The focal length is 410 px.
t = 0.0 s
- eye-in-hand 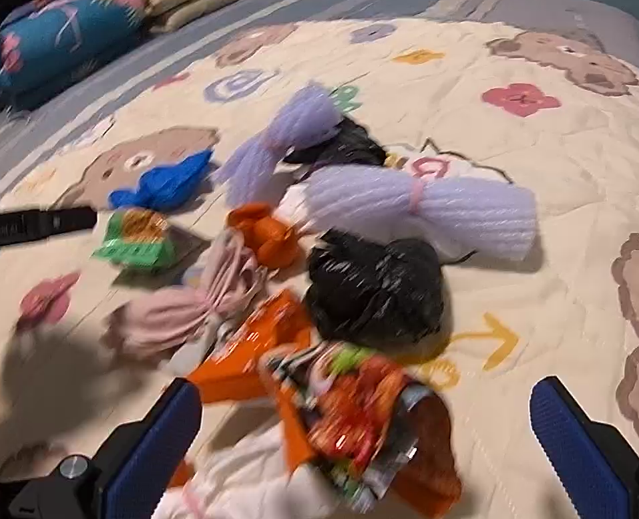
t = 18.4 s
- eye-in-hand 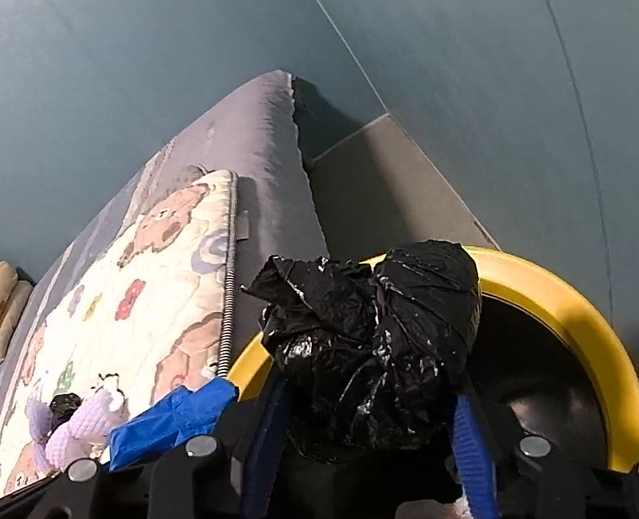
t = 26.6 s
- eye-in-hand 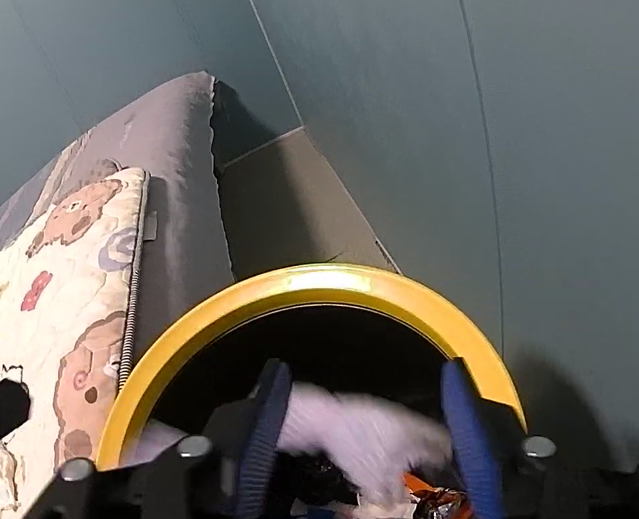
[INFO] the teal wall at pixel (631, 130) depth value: 13 cm.
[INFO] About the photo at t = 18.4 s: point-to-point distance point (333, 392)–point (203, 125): 142 cm.
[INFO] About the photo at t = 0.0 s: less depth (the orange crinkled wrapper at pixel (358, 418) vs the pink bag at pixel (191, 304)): The orange crinkled wrapper.
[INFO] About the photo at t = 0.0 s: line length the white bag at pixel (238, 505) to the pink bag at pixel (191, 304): 14 cm.
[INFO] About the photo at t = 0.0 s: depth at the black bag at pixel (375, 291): 20 cm.
